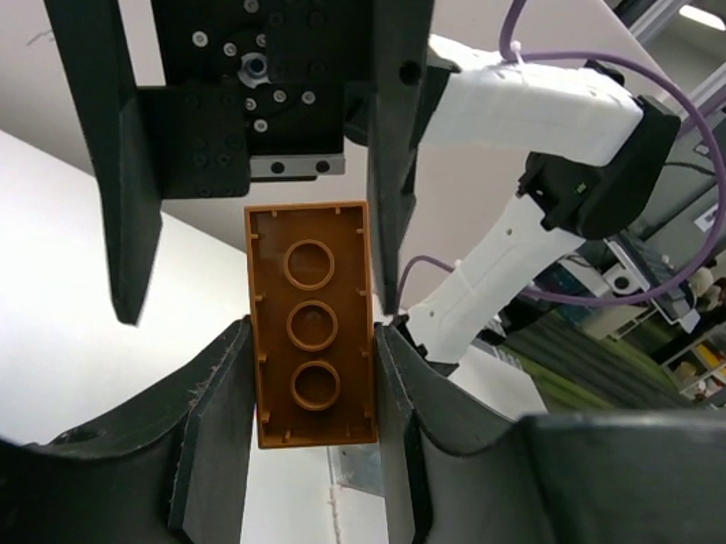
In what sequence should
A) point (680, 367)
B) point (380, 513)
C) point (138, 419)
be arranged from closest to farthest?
point (138, 419), point (380, 513), point (680, 367)

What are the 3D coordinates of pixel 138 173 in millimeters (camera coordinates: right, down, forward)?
(-80, -35, 187)

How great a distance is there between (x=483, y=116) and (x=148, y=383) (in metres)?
0.39

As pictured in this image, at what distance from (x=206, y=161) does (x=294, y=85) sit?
4.8 cm

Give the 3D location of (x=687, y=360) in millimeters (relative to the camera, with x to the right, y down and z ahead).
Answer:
(3151, 862, 5310)

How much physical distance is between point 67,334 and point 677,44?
5.10m

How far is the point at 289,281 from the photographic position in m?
0.14

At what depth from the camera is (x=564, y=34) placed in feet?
2.35

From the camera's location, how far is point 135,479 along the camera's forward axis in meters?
0.06

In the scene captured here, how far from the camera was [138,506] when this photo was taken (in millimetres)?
60

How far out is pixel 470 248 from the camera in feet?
3.11

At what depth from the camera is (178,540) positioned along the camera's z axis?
0.245ft

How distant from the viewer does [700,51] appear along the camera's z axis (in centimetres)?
426.9

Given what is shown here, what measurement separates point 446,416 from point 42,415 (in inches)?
17.47

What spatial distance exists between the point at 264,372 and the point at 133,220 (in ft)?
0.25

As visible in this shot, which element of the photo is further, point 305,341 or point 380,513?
point 380,513

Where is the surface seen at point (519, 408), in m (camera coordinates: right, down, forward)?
(0.300, 0.263, 1.043)

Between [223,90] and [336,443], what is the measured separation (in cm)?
13.9

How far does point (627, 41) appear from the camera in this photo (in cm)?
73.9

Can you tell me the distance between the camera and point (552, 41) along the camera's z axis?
0.72 meters

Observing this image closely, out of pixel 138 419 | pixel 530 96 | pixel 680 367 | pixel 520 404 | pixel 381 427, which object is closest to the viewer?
pixel 138 419

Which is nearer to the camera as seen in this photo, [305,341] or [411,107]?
[305,341]

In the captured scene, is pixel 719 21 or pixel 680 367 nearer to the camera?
pixel 719 21
